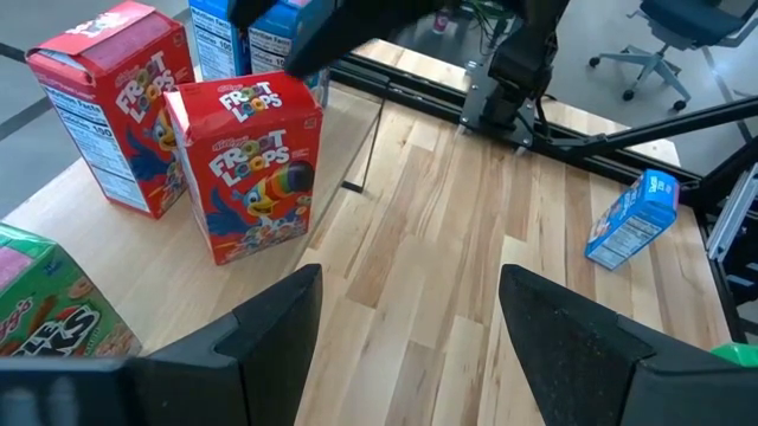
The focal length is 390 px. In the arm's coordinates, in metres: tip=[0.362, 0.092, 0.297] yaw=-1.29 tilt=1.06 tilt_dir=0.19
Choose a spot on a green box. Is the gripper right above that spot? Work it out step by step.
Green box: at (62, 321)
Going straight down, the gripper lands: below the image
Offset right in the image ≈ -0.133 m
Offset up in the image ≈ 0.012 m
Image right, in the arm's axes = (cos(yaw), sin(yaw)) = (cos(-1.29), sin(-1.29)) = (0.277, -0.961)
Image up, in the arm's axes = (-sin(yaw), cos(yaw)) = (0.961, 0.277)
Move = offset right · image right + offset up · image up = -0.133 · (0.277, -0.961) + 0.012 · (0.961, 0.277) = (-0.025, 0.131) m
Target = tip + move = (0.362, 0.092) + (-0.025, 0.131) = (0.337, 0.223) m
Distance to move = √((-0.025)² + 0.131²) = 0.133 m
Lined up (within 0.02 m)? 0.133 ≥ 0.02, so no
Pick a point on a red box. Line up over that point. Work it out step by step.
Red box: at (245, 118)
Going straight down, the gripper lands: below the image
Offset right in the image ≈ -0.074 m
Offset up in the image ≈ 0.105 m
Image right, in the arm's axes = (cos(yaw), sin(yaw)) = (cos(-1.29), sin(-1.29)) = (0.277, -0.961)
Image up, in the arm's axes = (-sin(yaw), cos(yaw)) = (0.961, 0.277)
Move = offset right · image right + offset up · image up = -0.074 · (0.277, -0.961) + 0.105 · (0.961, 0.277) = (0.080, 0.100) m
Target = tip + move = (0.362, 0.092) + (0.080, 0.100) = (0.442, 0.192) m
Distance to move = √(0.080² + 0.100²) = 0.128 m
Lined up before moving (within 0.02 m)? 0.128 ≥ 0.02, so no
